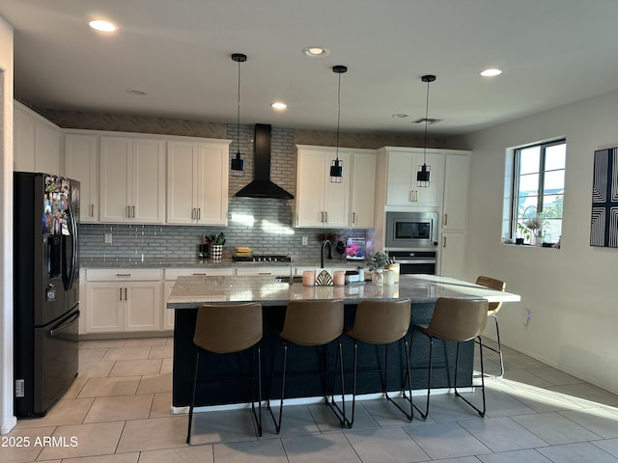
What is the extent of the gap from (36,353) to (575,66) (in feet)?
15.1

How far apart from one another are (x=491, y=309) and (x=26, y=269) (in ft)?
13.0

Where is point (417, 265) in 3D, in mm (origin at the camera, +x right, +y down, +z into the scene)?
(1483, 468, 5793)

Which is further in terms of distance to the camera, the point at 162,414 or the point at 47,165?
the point at 47,165

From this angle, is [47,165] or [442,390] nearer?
[442,390]

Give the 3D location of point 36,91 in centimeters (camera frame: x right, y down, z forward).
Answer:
(-282, -145, 439)

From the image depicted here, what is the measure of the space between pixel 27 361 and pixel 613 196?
5003 millimetres

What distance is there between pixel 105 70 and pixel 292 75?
5.32ft

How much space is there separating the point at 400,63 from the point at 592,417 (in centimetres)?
319

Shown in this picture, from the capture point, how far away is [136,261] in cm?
520

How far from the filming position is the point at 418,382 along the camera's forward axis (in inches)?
145

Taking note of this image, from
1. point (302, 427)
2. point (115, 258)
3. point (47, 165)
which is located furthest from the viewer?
point (115, 258)

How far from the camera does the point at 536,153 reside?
16.2ft

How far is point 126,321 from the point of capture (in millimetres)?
5016

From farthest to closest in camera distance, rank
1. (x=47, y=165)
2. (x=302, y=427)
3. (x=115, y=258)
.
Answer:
(x=115, y=258)
(x=47, y=165)
(x=302, y=427)

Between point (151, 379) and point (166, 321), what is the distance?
128 centimetres

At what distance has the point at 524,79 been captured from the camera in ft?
12.0

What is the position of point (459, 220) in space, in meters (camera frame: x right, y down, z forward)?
(2.09, -0.15, 5.89)

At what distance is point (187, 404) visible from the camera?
10.7ft

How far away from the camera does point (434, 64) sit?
3352 mm

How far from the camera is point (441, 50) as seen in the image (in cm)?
307

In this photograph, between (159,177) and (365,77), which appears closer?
(365,77)

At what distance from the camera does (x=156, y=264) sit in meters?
5.08
